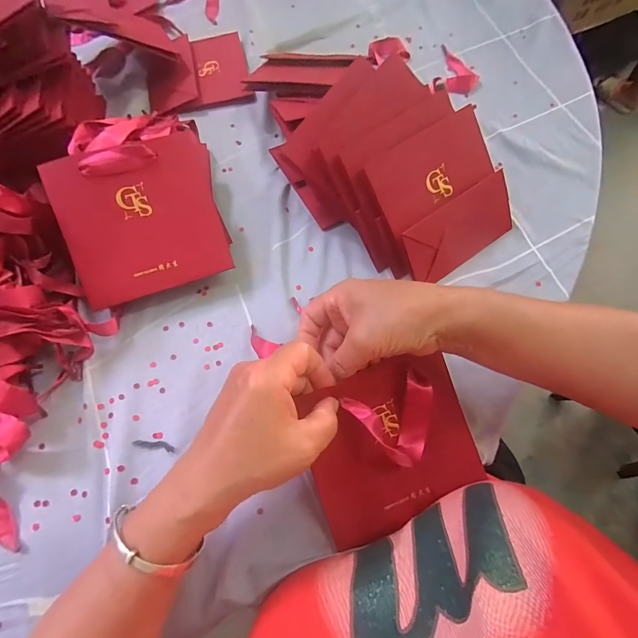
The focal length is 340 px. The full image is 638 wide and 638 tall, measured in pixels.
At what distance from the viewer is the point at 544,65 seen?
502 mm

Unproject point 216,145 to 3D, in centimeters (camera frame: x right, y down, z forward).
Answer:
(-13.2, -22.3, 43.4)

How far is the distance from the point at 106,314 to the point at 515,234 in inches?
17.79

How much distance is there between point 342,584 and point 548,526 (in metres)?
0.136

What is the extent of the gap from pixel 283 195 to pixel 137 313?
208 mm

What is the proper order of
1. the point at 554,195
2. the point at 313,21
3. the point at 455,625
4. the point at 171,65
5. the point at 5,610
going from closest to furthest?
the point at 455,625, the point at 5,610, the point at 554,195, the point at 171,65, the point at 313,21

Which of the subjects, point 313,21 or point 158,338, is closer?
point 158,338

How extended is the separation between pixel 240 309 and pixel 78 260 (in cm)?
15.3

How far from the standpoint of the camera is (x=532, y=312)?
0.745ft

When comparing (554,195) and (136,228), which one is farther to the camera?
(554,195)

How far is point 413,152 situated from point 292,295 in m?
0.184

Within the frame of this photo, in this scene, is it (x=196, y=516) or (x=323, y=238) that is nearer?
(x=196, y=516)

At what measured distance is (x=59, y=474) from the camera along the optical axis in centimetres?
29.3

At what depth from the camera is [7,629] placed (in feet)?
0.831

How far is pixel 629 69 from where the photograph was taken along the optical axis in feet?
5.857

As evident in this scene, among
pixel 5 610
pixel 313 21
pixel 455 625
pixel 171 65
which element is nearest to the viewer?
pixel 455 625

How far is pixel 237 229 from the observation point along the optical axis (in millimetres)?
383

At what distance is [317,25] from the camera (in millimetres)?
531

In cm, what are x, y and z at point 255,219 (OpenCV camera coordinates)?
(-7.2, -11.3, 38.5)

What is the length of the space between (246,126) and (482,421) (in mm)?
446

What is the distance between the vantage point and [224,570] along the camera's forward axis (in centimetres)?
26.4

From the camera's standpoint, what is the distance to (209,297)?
35.3 cm

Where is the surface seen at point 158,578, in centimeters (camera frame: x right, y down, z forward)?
(-9.0, 14.6, 18.9)
